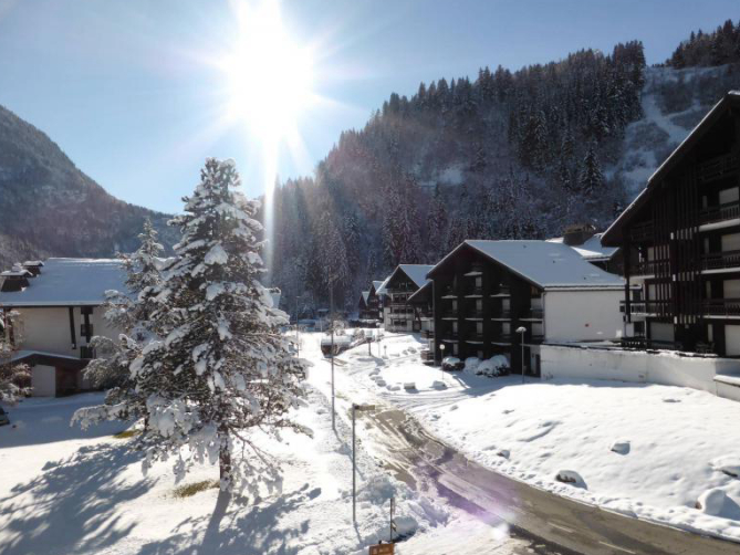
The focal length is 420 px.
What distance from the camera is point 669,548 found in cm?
1198

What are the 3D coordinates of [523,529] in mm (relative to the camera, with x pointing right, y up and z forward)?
(5060, -8277, 13799)

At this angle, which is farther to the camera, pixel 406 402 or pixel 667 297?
pixel 406 402

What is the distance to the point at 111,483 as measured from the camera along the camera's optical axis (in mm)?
18980

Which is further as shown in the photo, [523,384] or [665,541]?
[523,384]

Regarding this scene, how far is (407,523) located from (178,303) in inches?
464

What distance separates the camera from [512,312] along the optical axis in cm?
3863

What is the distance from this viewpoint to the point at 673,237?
27.4 metres

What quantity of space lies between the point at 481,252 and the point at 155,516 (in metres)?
33.6

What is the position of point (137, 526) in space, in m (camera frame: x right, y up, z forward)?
(-8.04, -8.65, 14.71)

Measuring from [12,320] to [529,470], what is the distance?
40869 millimetres

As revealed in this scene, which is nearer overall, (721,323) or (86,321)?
(721,323)

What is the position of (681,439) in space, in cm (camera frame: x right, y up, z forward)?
(1246, -648, 1668)

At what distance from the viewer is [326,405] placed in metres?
34.4

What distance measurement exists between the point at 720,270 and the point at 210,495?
96.6ft

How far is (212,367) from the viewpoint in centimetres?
1536

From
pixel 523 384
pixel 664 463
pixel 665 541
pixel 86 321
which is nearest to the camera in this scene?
pixel 665 541

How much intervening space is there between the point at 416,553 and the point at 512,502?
5089 millimetres

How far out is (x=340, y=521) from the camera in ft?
48.2

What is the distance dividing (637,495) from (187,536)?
15.7m

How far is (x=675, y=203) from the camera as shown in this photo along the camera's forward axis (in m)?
27.4

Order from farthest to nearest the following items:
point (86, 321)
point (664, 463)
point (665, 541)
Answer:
point (86, 321) → point (664, 463) → point (665, 541)

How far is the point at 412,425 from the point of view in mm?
27556
